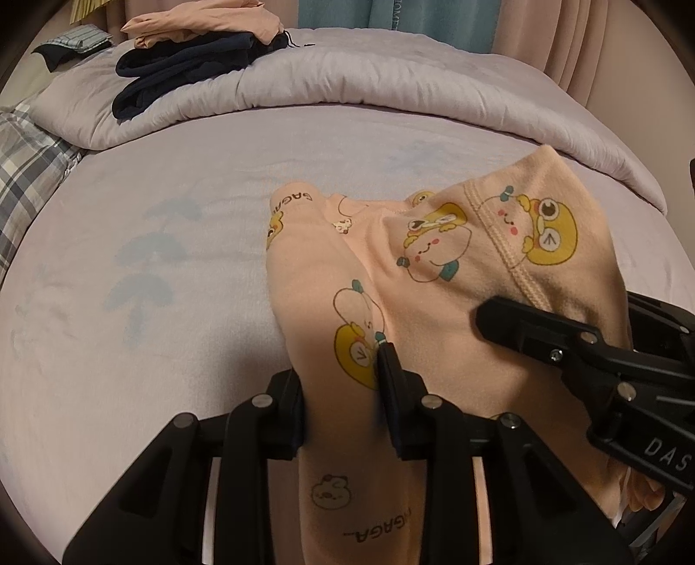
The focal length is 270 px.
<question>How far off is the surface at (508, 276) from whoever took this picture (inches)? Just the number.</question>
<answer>3.5</answer>
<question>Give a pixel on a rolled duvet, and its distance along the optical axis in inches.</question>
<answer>(391, 87), 11.2 inches</answer>
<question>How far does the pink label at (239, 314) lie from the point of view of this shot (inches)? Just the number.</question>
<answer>Pink label not visible</answer>
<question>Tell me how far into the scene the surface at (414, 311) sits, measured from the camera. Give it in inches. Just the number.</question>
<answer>4.5</answer>
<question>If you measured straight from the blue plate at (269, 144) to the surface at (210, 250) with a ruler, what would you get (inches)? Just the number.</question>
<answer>No blue plate visible</answer>
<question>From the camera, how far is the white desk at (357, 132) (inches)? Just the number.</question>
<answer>Not found</answer>
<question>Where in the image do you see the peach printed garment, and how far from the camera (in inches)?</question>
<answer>(435, 278), 4.4 inches</answer>
